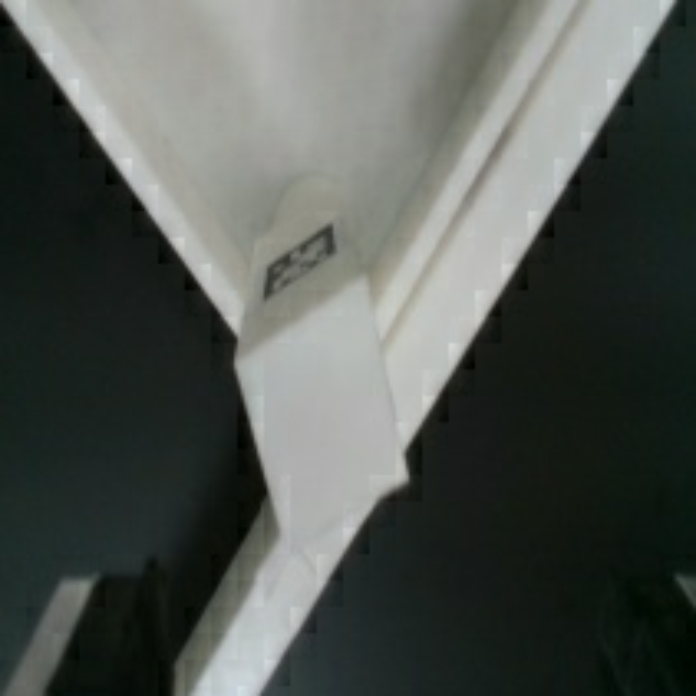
What is the depth value of point (x=166, y=229)? Roughly is fine.
It's about 17 centimetres away.

Camera distance of point (x=631, y=410)? Roughly is fine.
Close to 23 centimetres.

Would you say point (x=430, y=242) or point (x=605, y=549) is farther from the camera?
It would be point (x=605, y=549).

